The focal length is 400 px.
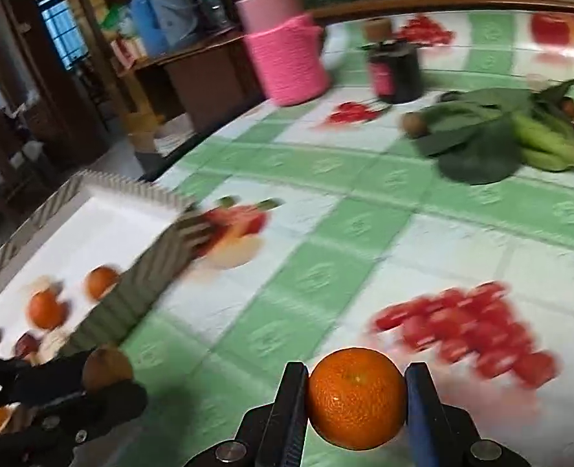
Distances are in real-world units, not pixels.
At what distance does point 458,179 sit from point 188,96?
1.596 meters

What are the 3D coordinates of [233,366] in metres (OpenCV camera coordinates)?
(-0.030, 0.071, 0.207)

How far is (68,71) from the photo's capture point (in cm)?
311.5

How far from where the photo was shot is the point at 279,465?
72 millimetres

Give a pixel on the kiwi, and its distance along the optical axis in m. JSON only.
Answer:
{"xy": [107, 366], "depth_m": 0.158}

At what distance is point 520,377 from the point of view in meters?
0.144

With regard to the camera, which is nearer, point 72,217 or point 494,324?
point 494,324

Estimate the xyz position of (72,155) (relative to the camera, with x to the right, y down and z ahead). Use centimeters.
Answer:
(-206.7, -77.5, 339.5)

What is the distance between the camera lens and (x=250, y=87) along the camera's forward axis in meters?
1.468

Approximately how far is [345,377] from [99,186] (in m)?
0.373

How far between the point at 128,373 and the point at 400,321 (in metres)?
0.134

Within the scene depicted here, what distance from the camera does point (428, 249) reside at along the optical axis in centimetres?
22.2

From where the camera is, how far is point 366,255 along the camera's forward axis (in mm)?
235

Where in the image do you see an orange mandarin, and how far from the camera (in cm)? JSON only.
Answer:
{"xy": [356, 397], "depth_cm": 10.0}

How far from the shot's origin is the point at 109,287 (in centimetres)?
26.5

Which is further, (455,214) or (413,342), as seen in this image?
(455,214)

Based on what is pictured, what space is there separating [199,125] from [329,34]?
1.275 meters

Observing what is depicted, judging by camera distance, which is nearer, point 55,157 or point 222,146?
point 222,146

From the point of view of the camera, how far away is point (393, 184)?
280 millimetres
